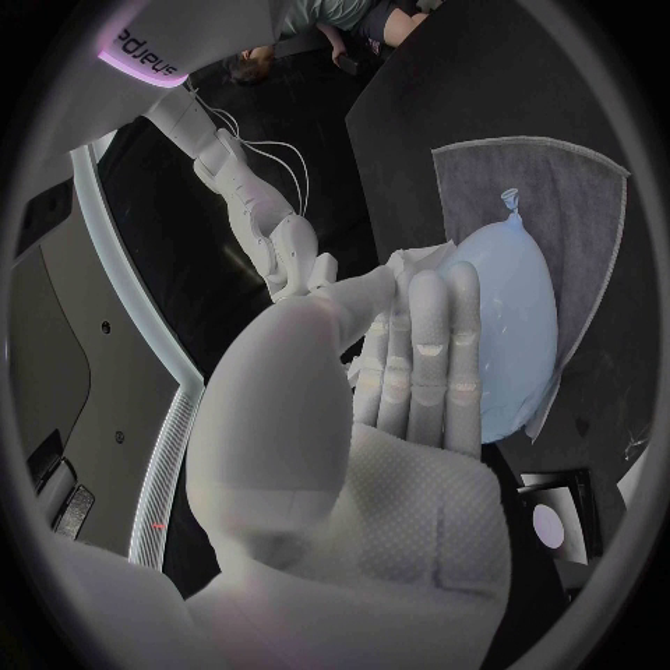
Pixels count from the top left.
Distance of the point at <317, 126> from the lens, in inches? Somewhere near 31.3 in.
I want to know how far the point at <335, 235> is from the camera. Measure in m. 1.129 m.
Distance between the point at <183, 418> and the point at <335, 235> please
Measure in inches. Somewhere around 61.5 in.
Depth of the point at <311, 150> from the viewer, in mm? Roughly 859 mm.
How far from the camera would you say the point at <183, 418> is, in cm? Its depth is about 114.2 cm.
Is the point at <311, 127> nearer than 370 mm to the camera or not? No
